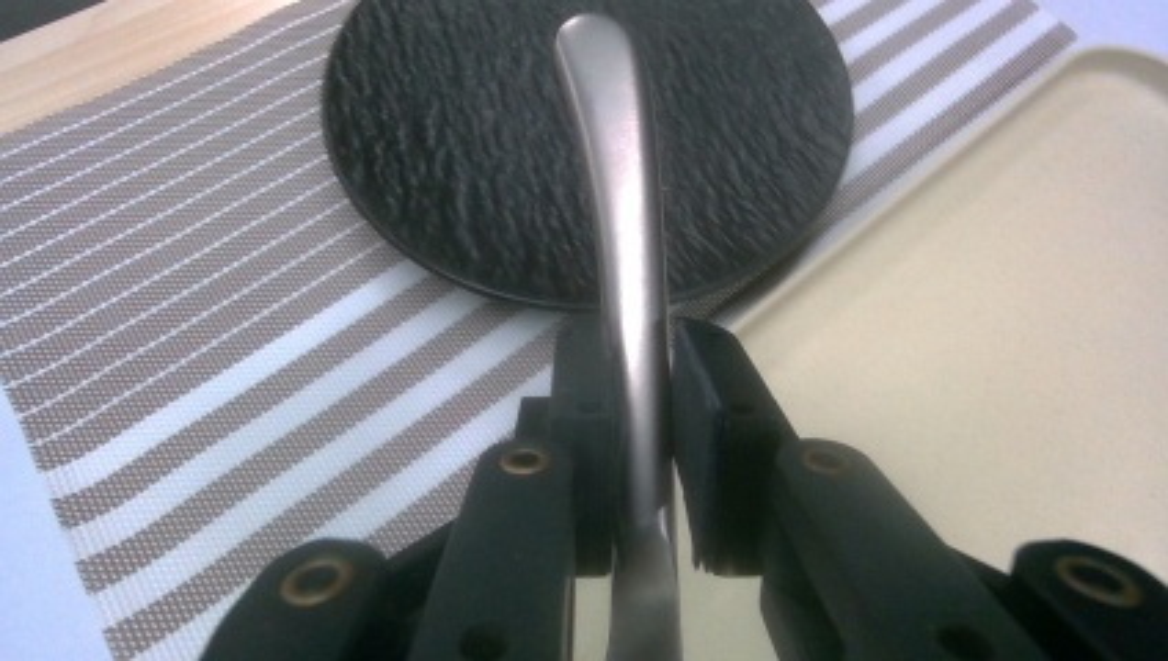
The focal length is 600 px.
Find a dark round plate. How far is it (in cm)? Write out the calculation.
Pixel: (447, 122)
Opposite edges: (331, 154), (844, 154)
Size in the image = 844 − 331 = 513 px
Real size ≈ 19.0 cm
Distance from the camera = focal length × real size / size in the image = 600 × 19.0 / 513 = 22.2 cm
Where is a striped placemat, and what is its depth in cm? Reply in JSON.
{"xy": [265, 384], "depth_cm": 20.6}
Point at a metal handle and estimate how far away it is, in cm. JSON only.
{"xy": [593, 48], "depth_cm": 10.8}
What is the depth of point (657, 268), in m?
0.097
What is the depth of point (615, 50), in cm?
10.8
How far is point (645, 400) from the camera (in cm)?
9.2
